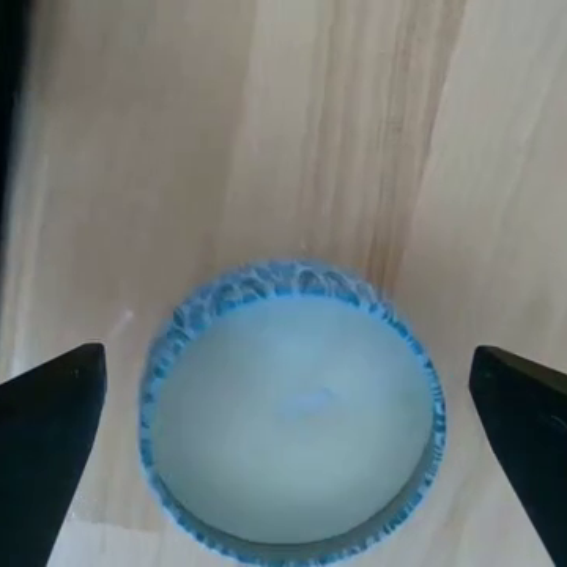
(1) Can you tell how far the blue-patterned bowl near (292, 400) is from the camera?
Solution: 0.100 m
